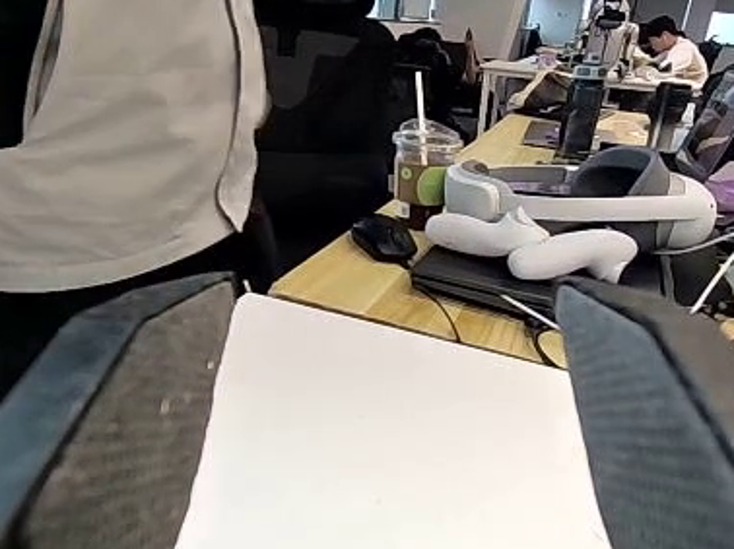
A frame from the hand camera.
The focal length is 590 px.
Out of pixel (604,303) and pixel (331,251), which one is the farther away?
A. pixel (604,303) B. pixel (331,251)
B.
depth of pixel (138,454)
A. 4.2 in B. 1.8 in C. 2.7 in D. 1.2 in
C.
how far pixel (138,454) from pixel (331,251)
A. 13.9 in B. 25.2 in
B.
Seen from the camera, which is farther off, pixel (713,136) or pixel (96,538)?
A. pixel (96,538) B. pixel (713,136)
B.
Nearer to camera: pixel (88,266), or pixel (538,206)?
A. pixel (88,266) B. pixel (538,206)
A.
